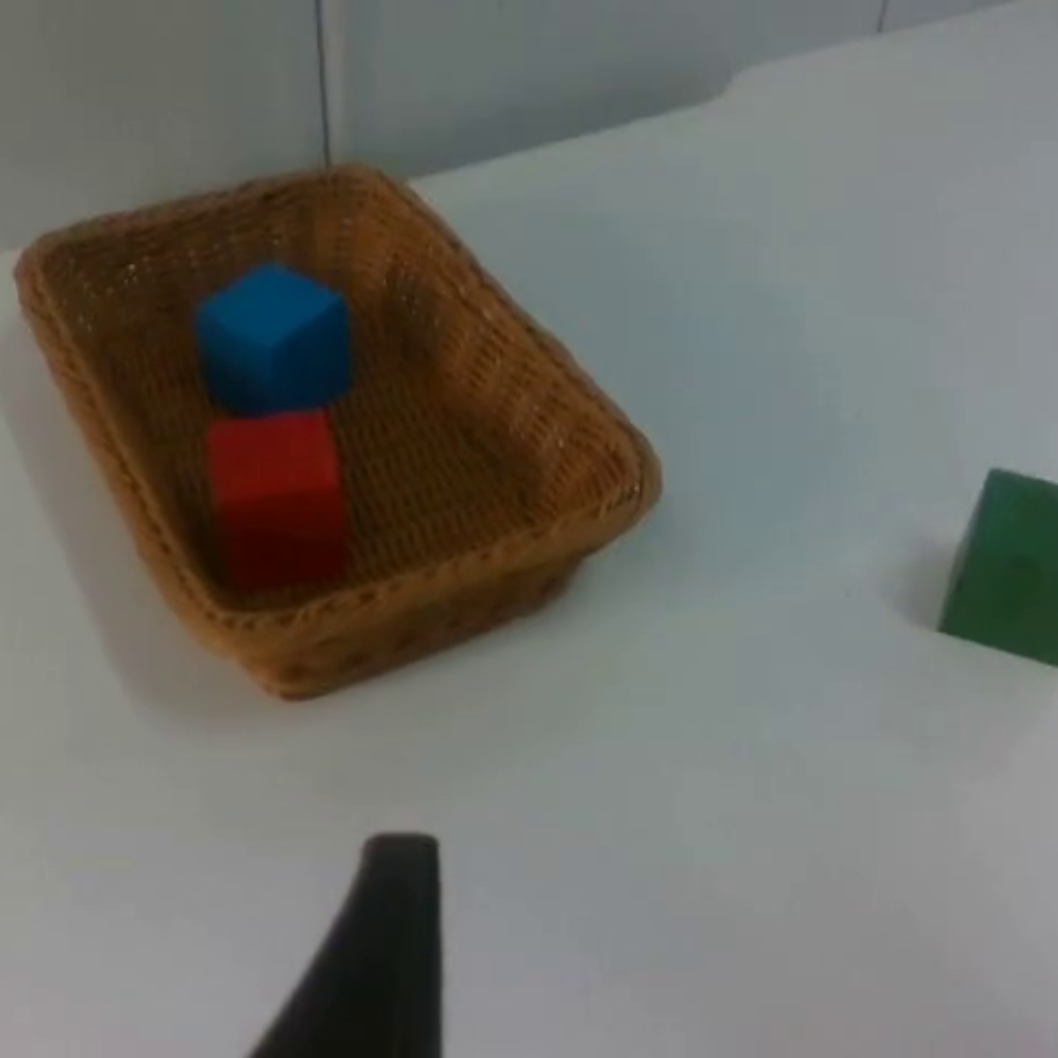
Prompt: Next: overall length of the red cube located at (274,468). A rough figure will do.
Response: 0.07m.

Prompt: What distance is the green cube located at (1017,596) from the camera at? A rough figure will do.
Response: 0.52m.

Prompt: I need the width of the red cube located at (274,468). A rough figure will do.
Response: 0.05m.

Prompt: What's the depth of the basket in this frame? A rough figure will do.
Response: 0.60m.

